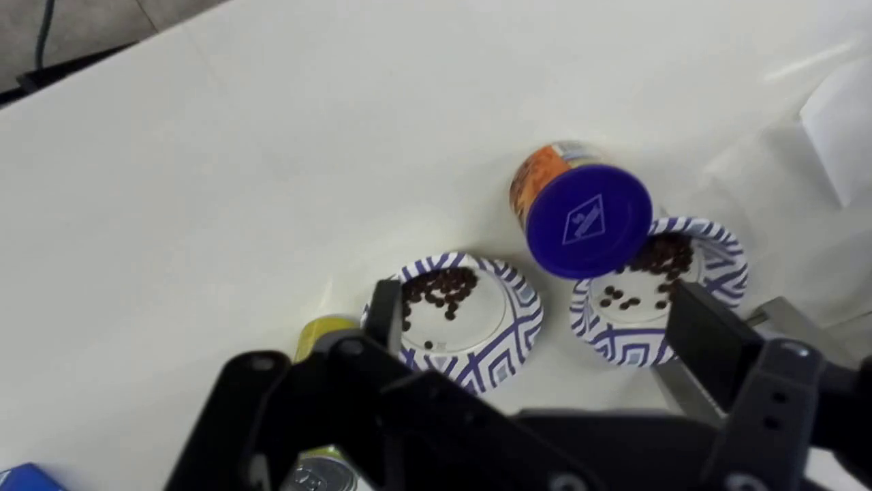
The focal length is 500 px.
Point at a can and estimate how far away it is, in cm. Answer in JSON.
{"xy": [580, 200], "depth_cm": 33.1}
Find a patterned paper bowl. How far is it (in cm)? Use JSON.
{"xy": [625, 333], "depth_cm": 45.8}
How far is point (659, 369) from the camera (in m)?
0.48
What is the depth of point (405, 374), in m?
0.10
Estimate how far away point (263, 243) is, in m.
0.39
